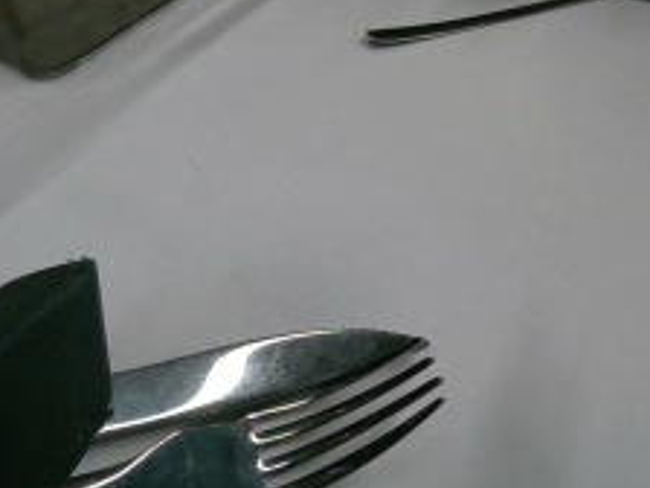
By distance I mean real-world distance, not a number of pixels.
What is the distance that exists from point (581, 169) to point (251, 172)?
0.11 m

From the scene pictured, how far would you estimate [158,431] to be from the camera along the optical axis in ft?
0.46

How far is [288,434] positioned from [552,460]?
61 millimetres

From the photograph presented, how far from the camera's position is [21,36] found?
0.21 m

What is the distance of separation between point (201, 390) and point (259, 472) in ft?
0.08

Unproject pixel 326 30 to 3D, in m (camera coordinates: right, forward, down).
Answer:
(0.001, 0.253, -0.086)

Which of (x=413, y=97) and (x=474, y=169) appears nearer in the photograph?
(x=474, y=169)

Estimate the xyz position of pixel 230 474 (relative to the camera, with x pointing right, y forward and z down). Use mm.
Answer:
(-20, 135, 49)

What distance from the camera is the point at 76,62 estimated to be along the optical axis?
22.9 cm

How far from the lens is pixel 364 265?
0.579ft

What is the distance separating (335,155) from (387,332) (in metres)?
0.07

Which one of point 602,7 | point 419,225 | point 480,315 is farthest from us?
point 602,7

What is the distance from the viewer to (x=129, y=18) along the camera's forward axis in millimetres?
239

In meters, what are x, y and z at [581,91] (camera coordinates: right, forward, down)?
(0.098, 0.235, -0.058)

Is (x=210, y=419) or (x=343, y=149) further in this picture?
(x=343, y=149)

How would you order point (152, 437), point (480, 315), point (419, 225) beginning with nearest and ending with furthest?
1. point (152, 437)
2. point (480, 315)
3. point (419, 225)

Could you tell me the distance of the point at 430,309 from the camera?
168mm

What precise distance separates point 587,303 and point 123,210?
5.30 inches

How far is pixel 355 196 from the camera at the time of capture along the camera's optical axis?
0.636 ft

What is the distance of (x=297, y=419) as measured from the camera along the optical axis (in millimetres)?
144

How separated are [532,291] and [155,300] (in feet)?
0.34

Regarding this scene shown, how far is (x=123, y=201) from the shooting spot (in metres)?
0.19

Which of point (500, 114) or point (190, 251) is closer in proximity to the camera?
point (190, 251)
